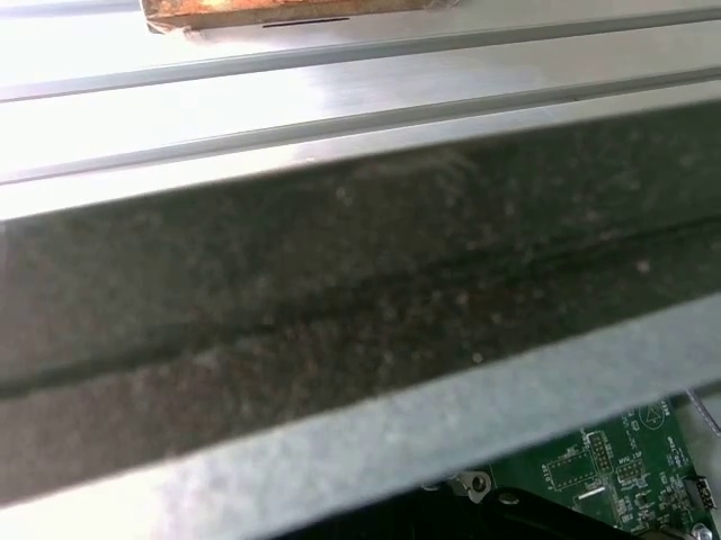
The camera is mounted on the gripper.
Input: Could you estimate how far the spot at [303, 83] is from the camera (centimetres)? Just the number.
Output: 21.5
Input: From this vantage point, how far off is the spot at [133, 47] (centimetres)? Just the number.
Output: 20.3
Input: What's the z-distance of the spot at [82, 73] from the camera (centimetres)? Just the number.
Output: 19.7
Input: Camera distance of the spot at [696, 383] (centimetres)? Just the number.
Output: 2.8
